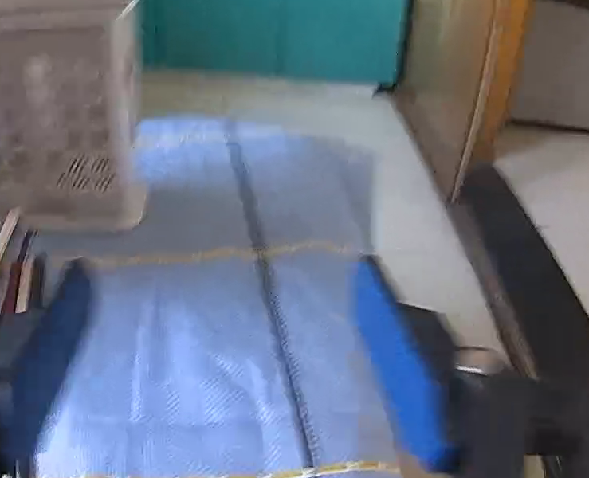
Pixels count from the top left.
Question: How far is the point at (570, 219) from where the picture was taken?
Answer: Maybe 1233 mm.

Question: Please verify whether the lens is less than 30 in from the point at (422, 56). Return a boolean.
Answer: False

